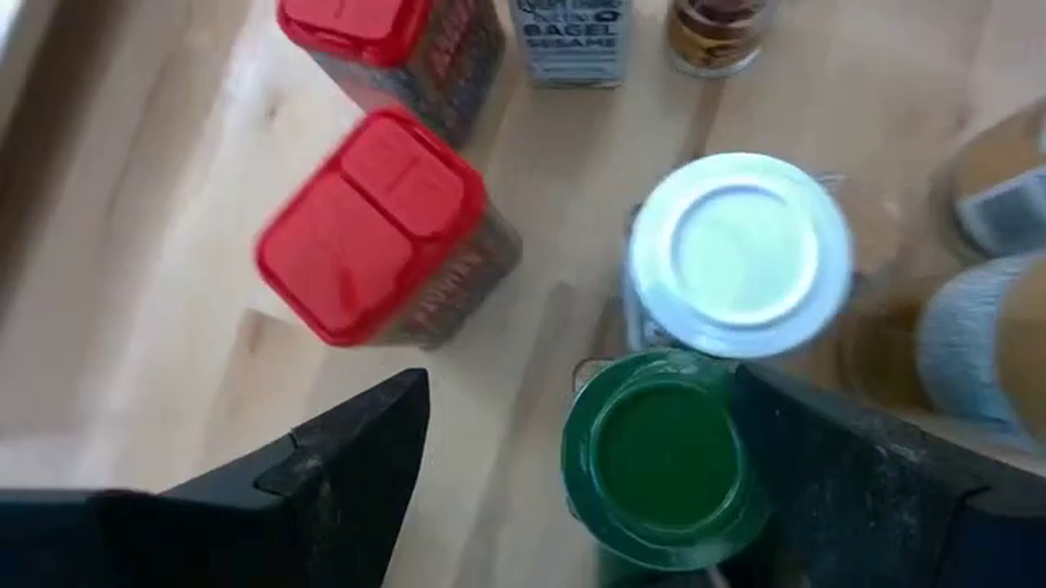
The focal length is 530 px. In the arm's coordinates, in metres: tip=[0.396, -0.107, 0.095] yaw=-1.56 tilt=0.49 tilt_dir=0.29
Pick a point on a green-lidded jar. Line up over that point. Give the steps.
Green-lidded jar: pixel (666, 497)
Going straight down, the gripper lands at: (575, 390)
Gap right in the image ≈ 0.018 m
Gap up in the image ≈ -0.020 m
Image right, in the arm's axes = (cos(yaw), sin(yaw)) = (cos(-1.56), sin(-1.56)) = (0.011, -1.000)
Image up, in the arm's axes = (-sin(yaw), cos(yaw)) = (1.000, 0.011)
Move = gap right · image right + gap up · image up = 0.018 · (0.011, -1.000) + (-0.020) · (1.000, 0.011) = (-0.020, -0.018) m
Goal = tip + move = (0.396, -0.107) + (-0.020, -0.018) = (0.376, -0.125) m
Distance to move = √((-0.020)² + (-0.018)²) = 0.027 m
Lined up before moving (within 0.02 m)? 0.027 ≥ 0.02, so no
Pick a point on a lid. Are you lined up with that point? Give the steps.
Lid: pixel (365, 234)
Going straight down, the gripper lands at: (575, 390)
Gap right in the image ≈ -0.055 m
Gap up in the image ≈ 0.039 m
Image right, in the arm's axes = (cos(yaw), sin(yaw)) = (cos(-1.56), sin(-1.56)) = (0.011, -1.000)
Image up, in the arm's axes = (-sin(yaw), cos(yaw)) = (1.000, 0.011)
Move = gap right · image right + gap up · image up = -0.055 · (0.011, -1.000) + 0.039 · (1.000, 0.011) = (0.038, 0.055) m
Goal = tip + move = (0.396, -0.107) + (0.038, 0.055) = (0.434, -0.052) m
Distance to move = √(0.038² + 0.055²) = 0.067 m
Lined up (within 0.02 m)? 0.067 ≥ 0.02, so no
